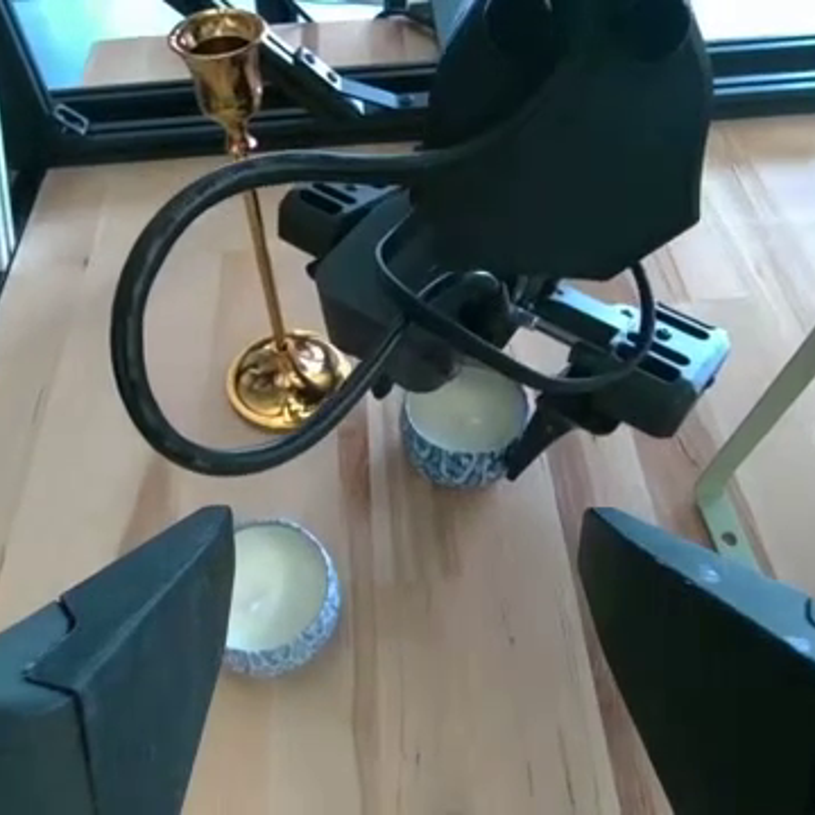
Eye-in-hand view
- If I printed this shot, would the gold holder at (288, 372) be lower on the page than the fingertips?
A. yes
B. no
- B
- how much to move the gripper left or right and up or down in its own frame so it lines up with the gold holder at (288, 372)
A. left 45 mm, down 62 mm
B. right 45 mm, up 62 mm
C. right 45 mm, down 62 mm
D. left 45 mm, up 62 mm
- A
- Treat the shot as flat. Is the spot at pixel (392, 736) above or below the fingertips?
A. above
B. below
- B
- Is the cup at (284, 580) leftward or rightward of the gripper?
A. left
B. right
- A
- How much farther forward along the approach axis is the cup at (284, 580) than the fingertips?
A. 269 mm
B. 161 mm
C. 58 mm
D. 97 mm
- B
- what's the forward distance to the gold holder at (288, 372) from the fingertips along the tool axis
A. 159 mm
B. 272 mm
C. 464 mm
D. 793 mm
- B
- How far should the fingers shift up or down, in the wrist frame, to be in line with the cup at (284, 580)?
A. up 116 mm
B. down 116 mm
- B
